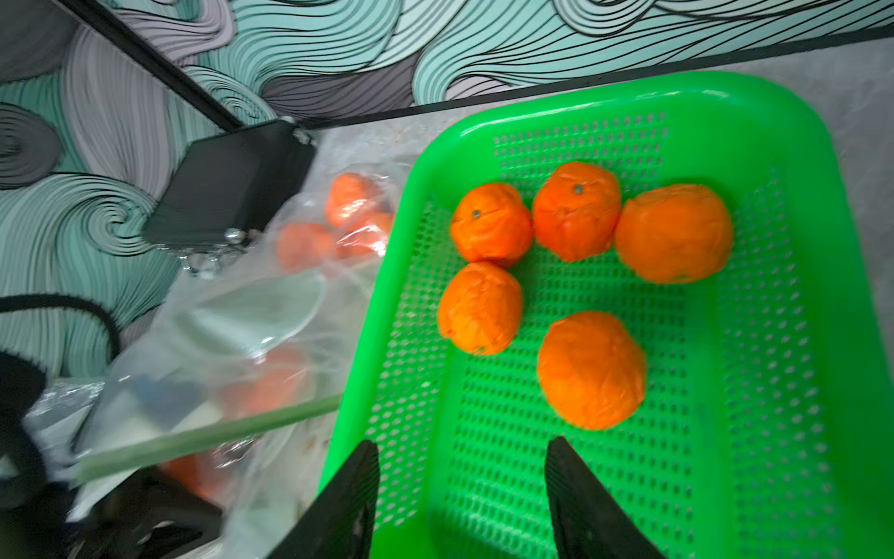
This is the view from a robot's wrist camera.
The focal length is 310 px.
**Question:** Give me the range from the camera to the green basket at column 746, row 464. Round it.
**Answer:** 19 cm.

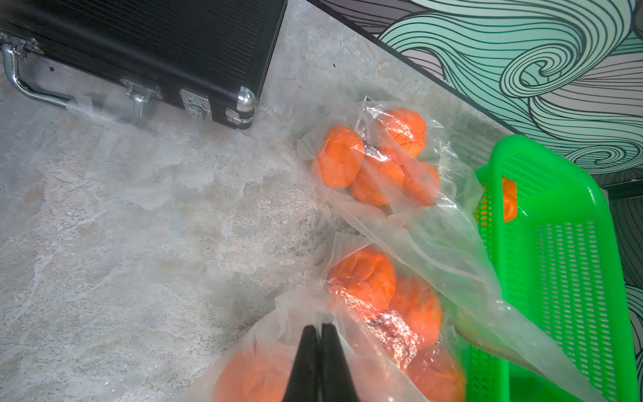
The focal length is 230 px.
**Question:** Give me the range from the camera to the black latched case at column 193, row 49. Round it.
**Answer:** 21 cm.

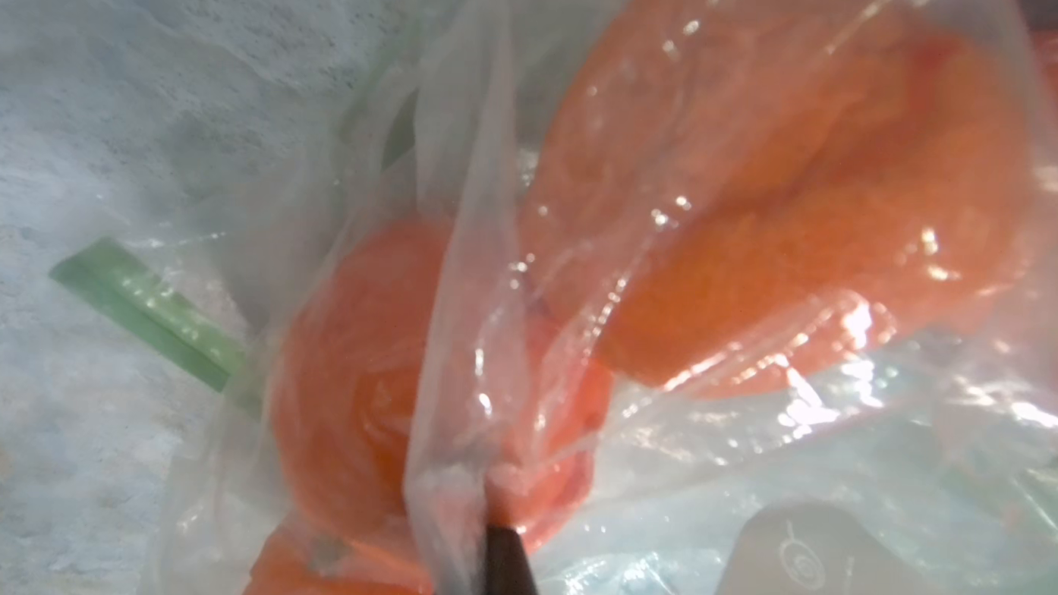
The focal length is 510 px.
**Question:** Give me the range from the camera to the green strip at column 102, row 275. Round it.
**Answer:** 13 cm.

